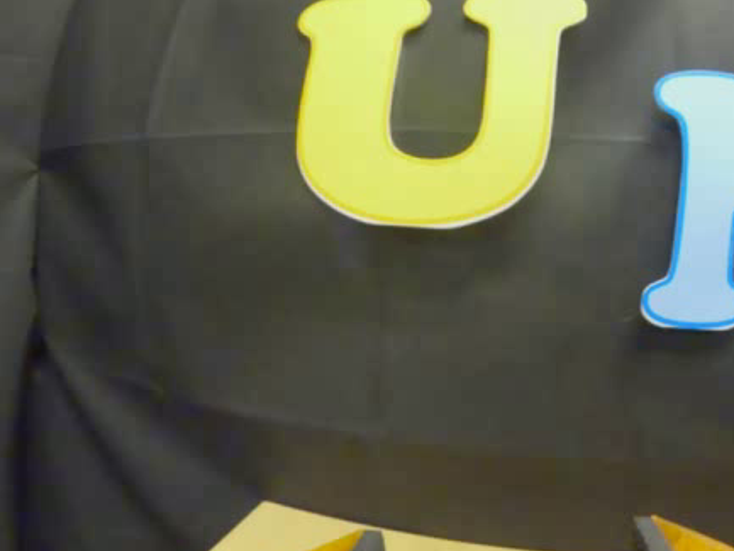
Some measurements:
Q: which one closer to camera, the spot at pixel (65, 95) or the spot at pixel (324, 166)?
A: The spot at pixel (324, 166).
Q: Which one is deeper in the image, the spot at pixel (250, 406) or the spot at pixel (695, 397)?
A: The spot at pixel (250, 406).
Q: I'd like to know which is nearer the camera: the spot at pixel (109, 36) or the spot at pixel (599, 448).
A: The spot at pixel (599, 448).
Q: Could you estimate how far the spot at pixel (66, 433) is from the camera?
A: 873 mm.
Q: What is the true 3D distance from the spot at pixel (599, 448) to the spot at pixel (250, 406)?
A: 468 mm.
